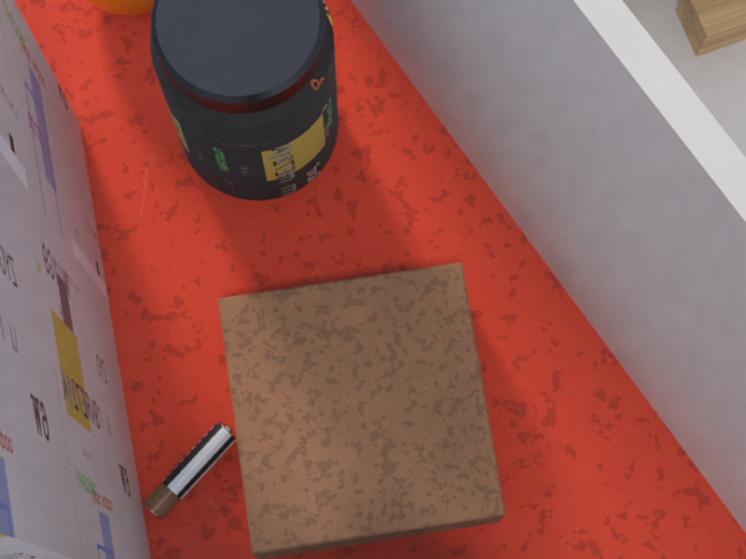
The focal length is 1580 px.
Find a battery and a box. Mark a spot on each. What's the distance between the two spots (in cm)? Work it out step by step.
Battery: pixel (189, 470), depth: about 63.2 cm
Box: pixel (360, 411), depth: about 61.0 cm
Offset across the image: about 7.3 cm
Depth offset = 63.2 - 61.0 = 2.2 cm
Straight-line distance = sqrt(offset across the image^2 + depth offset^2) = sqrt(7.3^2 + 2.2^2) = 7.6 cm
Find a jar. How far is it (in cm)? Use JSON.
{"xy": [249, 89], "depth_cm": 55.4}
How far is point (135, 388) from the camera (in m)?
0.650
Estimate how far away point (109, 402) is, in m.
0.599
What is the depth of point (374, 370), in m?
0.614
